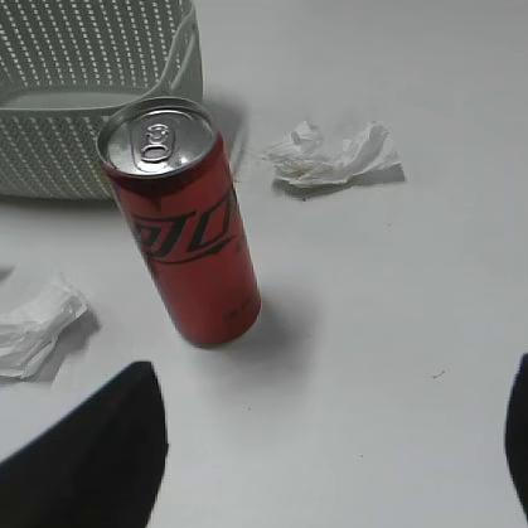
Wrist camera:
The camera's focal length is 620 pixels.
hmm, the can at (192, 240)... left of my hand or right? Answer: left
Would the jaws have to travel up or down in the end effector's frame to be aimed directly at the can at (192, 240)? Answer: down
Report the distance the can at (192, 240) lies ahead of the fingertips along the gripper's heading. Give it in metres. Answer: around 0.190 metres
